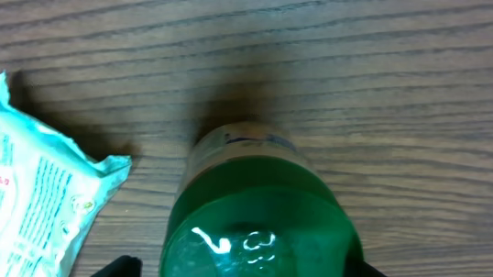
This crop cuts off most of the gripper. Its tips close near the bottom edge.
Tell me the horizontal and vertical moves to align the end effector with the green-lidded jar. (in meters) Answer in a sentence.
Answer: Getting the TCP in line with the green-lidded jar takes 0.006 meters right and 0.014 meters up.
